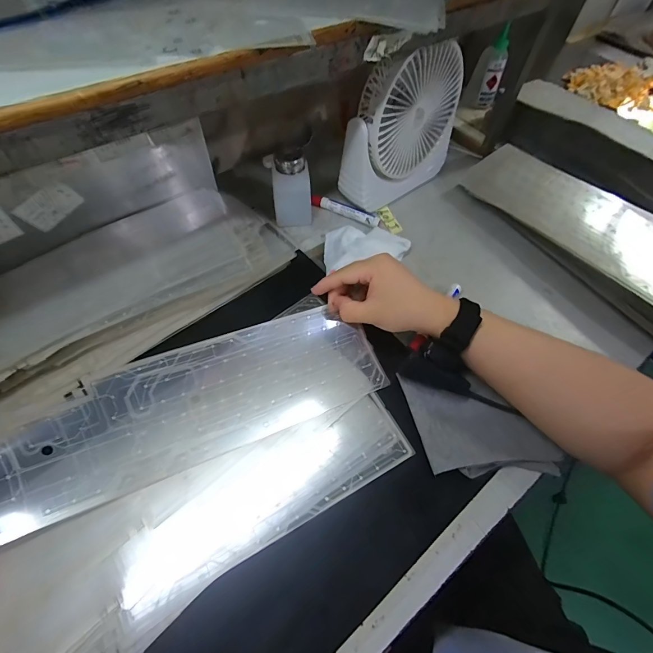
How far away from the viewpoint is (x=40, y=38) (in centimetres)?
24.8

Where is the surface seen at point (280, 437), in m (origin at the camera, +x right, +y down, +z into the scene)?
(-0.046, 0.109, 0.335)

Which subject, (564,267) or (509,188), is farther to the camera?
(509,188)

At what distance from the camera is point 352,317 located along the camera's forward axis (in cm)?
36.4

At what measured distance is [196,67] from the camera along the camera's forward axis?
0.791 feet

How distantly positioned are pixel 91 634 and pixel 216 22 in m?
0.494

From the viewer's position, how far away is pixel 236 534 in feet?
0.977

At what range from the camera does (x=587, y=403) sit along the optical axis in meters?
0.306

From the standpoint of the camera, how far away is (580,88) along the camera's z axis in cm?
83.8

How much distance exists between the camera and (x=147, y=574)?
11.13 inches

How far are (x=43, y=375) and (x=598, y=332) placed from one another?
65.8 cm

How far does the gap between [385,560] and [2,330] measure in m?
0.443

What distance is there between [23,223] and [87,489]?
301 mm

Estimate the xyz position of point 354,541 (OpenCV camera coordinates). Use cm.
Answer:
(2.4, 18.8, 29.6)

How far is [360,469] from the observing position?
32.9cm

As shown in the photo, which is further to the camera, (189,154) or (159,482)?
(189,154)

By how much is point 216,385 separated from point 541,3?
0.605m

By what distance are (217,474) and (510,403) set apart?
30.3cm

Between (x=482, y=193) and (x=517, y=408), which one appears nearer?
(x=517, y=408)

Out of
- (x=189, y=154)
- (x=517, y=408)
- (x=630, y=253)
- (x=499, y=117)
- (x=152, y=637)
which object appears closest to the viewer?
(x=152, y=637)

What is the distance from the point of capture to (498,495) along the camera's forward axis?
12.73 inches

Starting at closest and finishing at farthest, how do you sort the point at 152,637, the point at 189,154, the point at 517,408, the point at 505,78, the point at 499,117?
the point at 152,637, the point at 517,408, the point at 189,154, the point at 499,117, the point at 505,78

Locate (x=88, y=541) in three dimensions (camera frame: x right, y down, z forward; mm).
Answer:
(-203, 184, 290)
